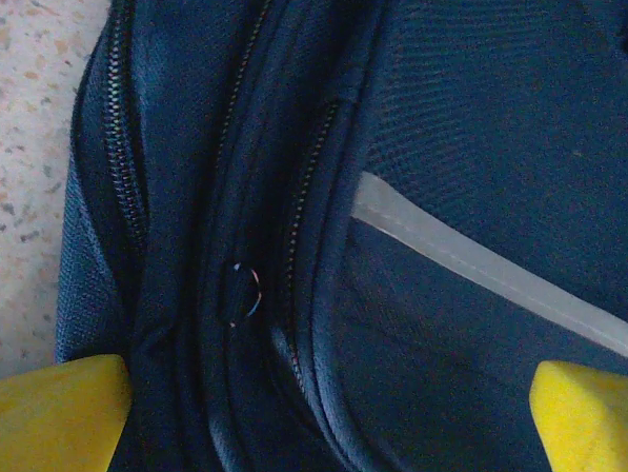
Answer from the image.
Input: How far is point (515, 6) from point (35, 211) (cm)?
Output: I'd say 17.4 cm.
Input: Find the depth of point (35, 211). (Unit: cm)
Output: It's about 10.5 cm away.
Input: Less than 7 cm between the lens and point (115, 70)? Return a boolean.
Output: false
